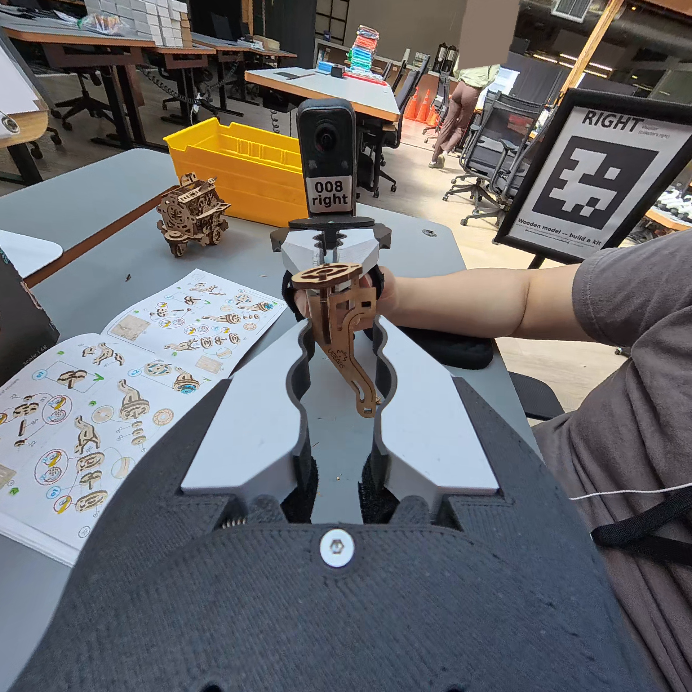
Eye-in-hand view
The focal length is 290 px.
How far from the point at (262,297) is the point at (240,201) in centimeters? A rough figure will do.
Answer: Approx. 23 centimeters
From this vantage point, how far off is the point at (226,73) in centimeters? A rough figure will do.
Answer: Approx. 408 centimeters
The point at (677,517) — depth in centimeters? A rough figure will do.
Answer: Approx. 22 centimeters
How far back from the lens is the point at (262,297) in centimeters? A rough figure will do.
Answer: Approx. 39 centimeters
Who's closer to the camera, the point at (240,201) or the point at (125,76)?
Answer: The point at (240,201)
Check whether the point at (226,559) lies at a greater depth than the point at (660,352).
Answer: Nope
